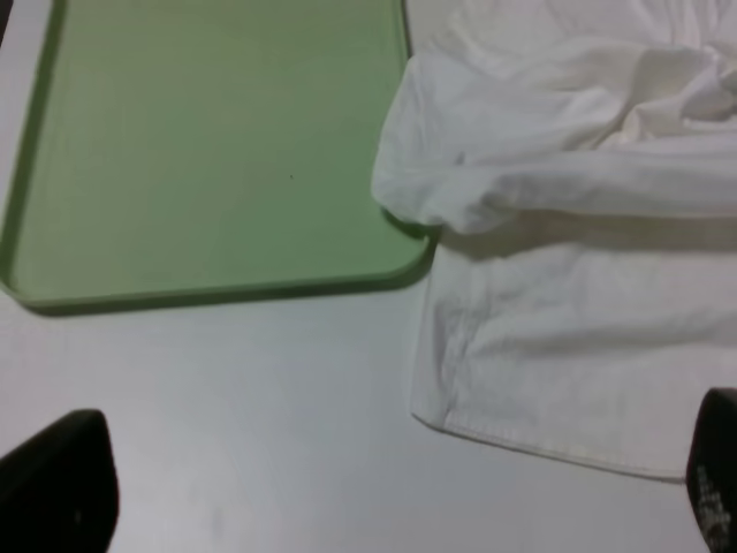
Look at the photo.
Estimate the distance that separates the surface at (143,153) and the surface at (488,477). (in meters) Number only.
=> 0.304
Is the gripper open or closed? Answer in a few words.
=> It is open.
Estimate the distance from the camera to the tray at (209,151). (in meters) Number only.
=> 0.472
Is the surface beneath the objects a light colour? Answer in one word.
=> Yes
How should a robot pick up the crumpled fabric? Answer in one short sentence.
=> Pinch a raised fold and lift it slowly so it doesn't drag anything along.
